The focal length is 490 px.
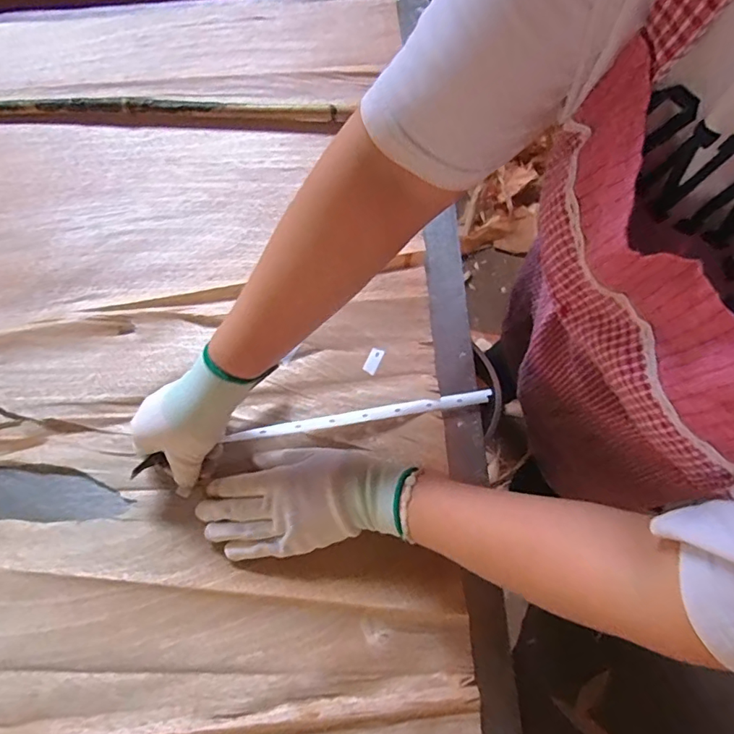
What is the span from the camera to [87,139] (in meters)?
0.60

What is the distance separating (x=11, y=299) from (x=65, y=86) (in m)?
0.29

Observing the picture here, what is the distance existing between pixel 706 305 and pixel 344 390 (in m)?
0.34

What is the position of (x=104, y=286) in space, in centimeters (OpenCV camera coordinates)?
(-28.5, -8.8, 53.9)

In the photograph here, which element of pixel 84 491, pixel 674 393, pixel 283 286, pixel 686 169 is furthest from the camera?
pixel 84 491

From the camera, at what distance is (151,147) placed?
59.4cm

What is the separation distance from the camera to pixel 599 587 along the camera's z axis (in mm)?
283

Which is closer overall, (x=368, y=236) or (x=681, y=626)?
(x=681, y=626)

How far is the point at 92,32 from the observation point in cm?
67.2

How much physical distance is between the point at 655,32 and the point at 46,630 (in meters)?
0.59

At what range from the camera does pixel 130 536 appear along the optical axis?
1.494 ft

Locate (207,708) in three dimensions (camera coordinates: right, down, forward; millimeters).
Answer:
(-130, 279, 409)

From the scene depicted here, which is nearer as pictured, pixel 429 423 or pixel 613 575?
pixel 613 575

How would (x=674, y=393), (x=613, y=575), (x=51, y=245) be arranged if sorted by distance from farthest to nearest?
(x=51, y=245) → (x=613, y=575) → (x=674, y=393)

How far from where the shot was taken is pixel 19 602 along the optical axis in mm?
437

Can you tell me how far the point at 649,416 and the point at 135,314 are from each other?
47.8 centimetres

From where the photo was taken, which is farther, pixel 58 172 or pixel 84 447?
pixel 58 172

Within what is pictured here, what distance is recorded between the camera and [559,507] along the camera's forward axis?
0.34 meters

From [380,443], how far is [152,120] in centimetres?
48.3

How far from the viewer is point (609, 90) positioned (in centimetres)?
24.5

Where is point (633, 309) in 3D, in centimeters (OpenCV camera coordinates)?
(15.2, -3.3, 27.9)

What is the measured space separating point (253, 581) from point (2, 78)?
69.7 cm

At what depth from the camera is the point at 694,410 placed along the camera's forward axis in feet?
0.80
